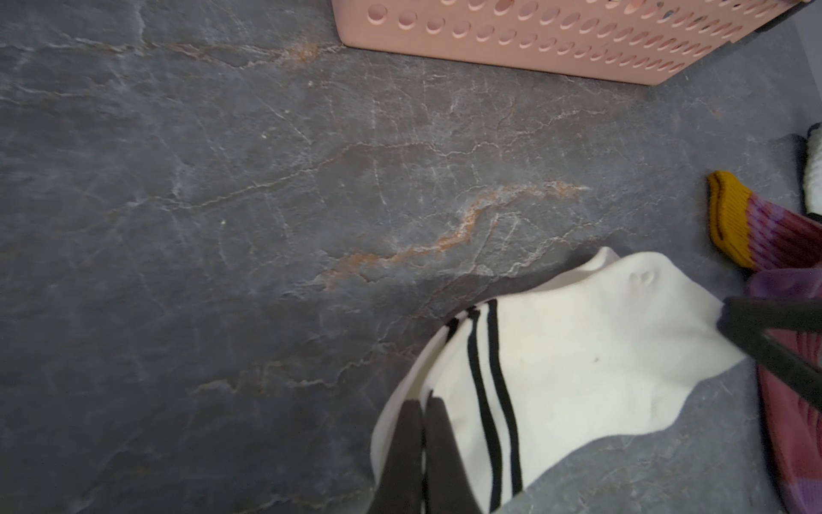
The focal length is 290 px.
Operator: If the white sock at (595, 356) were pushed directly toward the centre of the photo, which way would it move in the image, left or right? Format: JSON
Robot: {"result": "left"}
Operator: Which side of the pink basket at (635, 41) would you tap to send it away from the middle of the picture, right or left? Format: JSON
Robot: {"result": "left"}
